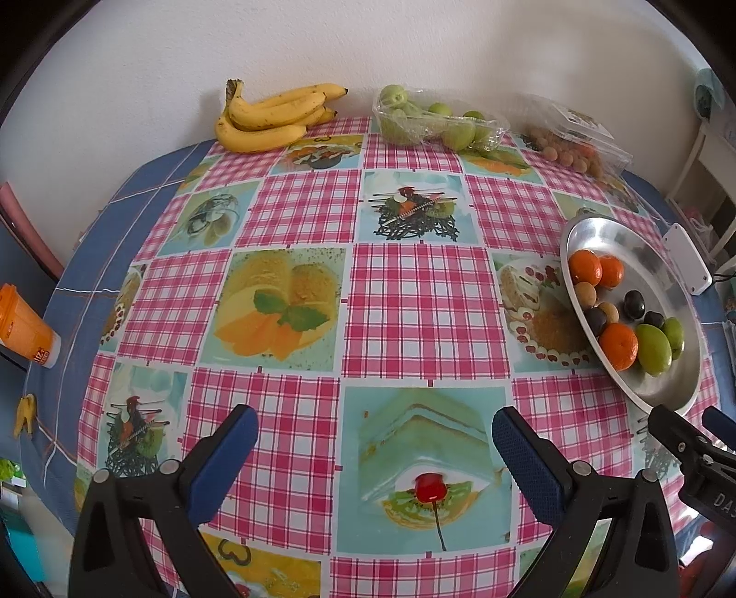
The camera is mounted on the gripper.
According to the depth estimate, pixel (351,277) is 234 millimetres from the camera.
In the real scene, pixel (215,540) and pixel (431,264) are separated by 284 millimetres, point to point.
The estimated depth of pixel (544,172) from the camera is 312 millimetres.
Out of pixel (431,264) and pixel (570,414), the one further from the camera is pixel (431,264).
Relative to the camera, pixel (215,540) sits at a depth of 134 millimetres.
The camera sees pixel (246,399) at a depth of 187 millimetres.
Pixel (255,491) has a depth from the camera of 155 millimetres.
